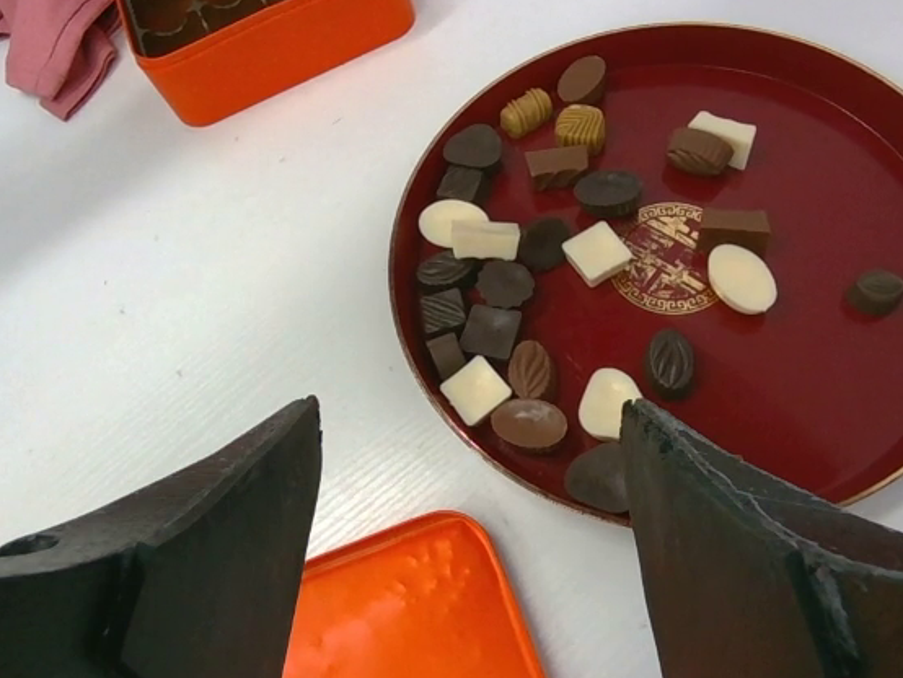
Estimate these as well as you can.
**Where would you grab the orange box at column 303, row 22, its left or right side, to pull it out toward the nearest side edge of the image?**
left

**From which side should air be blown at the orange box at column 303, row 22 to move it away from the photo's middle, left or right?**
right

